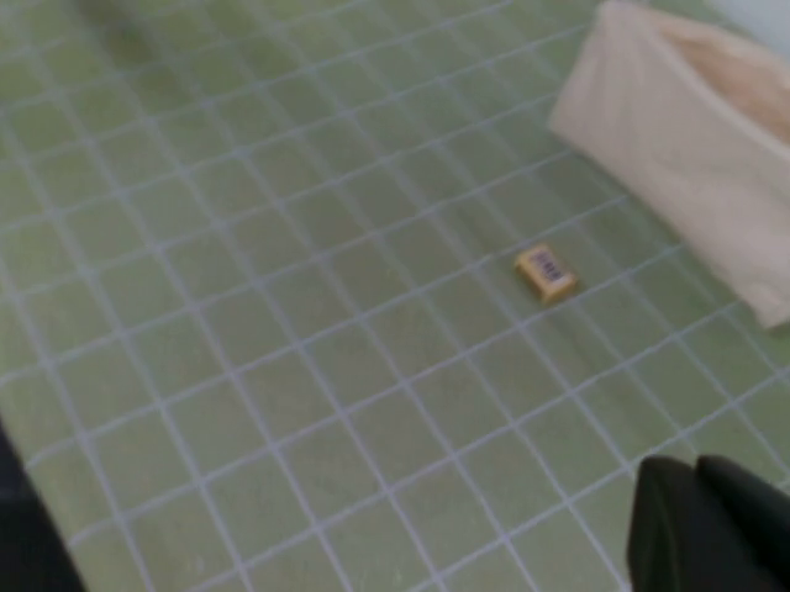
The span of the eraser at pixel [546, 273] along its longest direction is 35 mm.
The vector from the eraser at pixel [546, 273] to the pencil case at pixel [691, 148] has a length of 105 mm.
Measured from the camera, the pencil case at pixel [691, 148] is 418 mm away.
